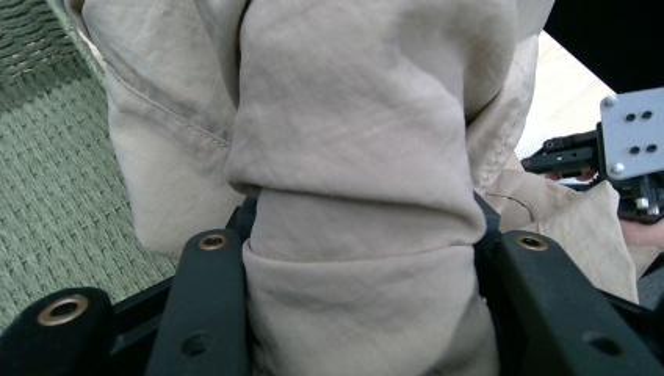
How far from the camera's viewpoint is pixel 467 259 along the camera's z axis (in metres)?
0.068

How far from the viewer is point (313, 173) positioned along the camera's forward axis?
0.208ft

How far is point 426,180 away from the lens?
0.208 ft

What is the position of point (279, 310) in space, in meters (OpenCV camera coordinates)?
(-0.010, 0.024, 0.065)

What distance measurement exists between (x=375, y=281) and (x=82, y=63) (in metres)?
0.437

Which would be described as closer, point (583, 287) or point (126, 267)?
point (583, 287)

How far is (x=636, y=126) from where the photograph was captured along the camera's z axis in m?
0.204

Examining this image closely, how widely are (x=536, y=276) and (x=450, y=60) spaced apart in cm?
4.6

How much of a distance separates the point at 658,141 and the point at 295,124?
24.0cm

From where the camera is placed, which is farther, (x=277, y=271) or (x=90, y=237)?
(x=90, y=237)

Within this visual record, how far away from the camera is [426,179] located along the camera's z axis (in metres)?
0.063

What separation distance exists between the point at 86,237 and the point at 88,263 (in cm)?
2.5

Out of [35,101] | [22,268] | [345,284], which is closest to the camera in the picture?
[345,284]

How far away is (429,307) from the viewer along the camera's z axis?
63 millimetres

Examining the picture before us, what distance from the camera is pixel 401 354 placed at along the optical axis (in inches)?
2.40

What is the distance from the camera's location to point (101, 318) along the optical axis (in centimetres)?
5.8

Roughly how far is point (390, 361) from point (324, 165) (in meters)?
0.037

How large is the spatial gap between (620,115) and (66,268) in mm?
433

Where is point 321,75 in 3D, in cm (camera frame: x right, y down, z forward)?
(-0.2, -2.1, 6.3)

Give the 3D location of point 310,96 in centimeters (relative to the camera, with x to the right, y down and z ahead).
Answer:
(-0.4, -1.7, 6.4)

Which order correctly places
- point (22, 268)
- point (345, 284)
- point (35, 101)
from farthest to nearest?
1. point (35, 101)
2. point (22, 268)
3. point (345, 284)

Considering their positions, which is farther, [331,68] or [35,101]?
[35,101]

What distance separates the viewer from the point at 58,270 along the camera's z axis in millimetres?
291
